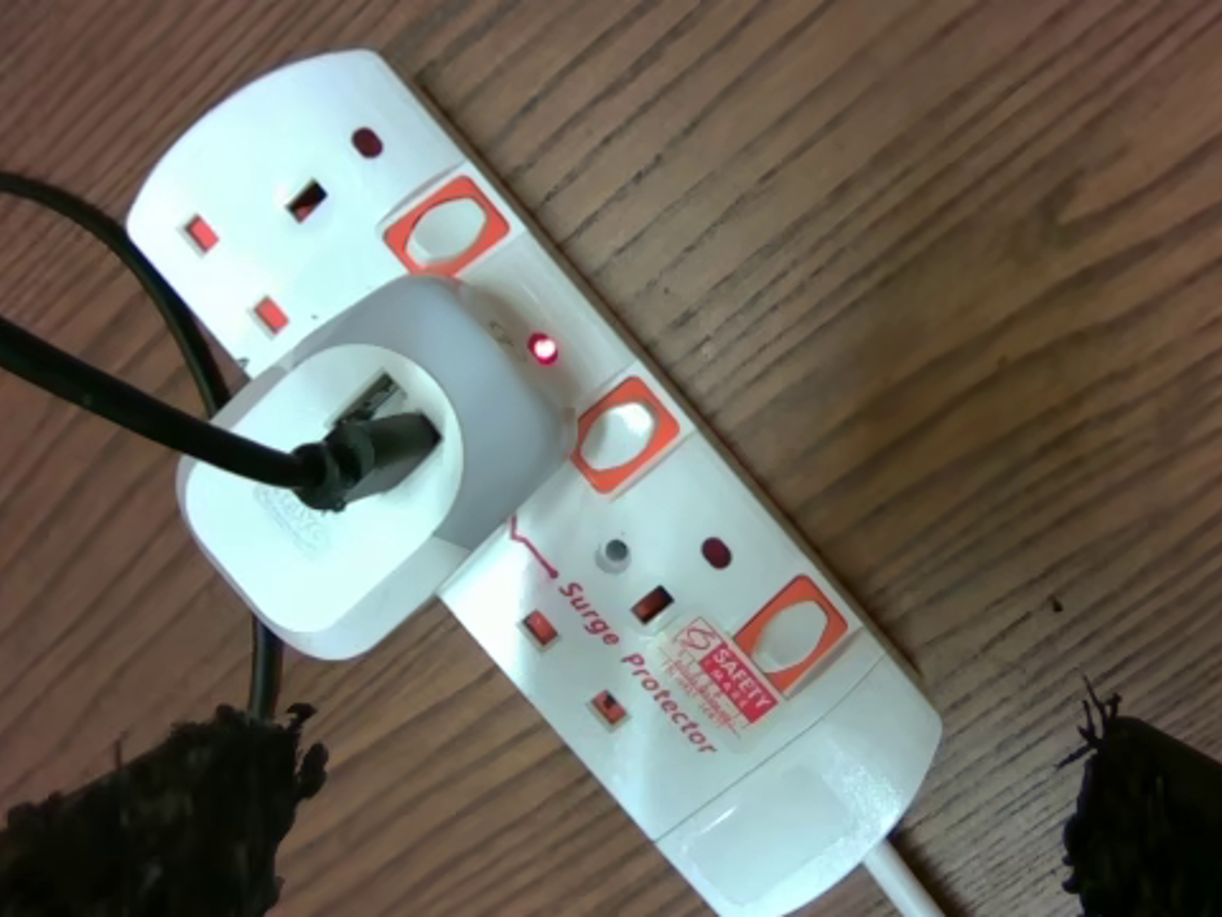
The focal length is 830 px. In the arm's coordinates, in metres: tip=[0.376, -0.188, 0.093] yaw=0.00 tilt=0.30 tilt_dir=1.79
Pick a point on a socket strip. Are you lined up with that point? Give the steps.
Socket strip: at (701, 635)
Where the gripper would land: (719, 576)
Offset right in the picture ≈ -0.003 m
Offset up in the picture ≈ -0.012 m
Picture right, in the arm's axes = (cos(yaw), sin(yaw)) = (cos(0.00), sin(0.00)) = (1.000, 0.000)
Picture up, in the arm's axes = (-sin(yaw), cos(yaw)) = (0.000, 1.000)
Move = offset right × picture right + offset up × picture up = -0.003 × (1.000, 0.000) + (-0.012) × (0.000, 1.000) = (-0.003, -0.012) m
Target = tip + move = (0.376, -0.188) + (-0.003, -0.012) = (0.373, -0.200) m
Length of the move = √((-0.003)² + (-0.012)²) = 0.012 m
Lined up (within 0.02 m)? 0.012 < 0.02, so yes
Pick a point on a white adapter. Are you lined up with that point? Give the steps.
White adapter: at (344, 574)
Where the gripper would land: (719, 576)
Offset right in the picture ≈ -0.062 m
Offset up in the picture ≈ 0.008 m
Picture right, in the arm's axes = (cos(yaw), sin(yaw)) = (cos(0.00), sin(0.00)) = (1.000, 0.000)
Picture up, in the arm's axes = (-sin(yaw), cos(yaw)) = (0.000, 1.000)
Move = offset right × picture right + offset up × picture up = -0.062 × (1.000, 0.000) + 0.008 × (0.000, 1.000) = (-0.062, 0.008) m
Target = tip + move = (0.376, -0.188) + (-0.062, 0.008) = (0.314, -0.180) m
Length of the move = √((-0.062)² + 0.008²) = 0.063 m
Lined up (within 0.02 m)? 0.063 ≥ 0.02, so no
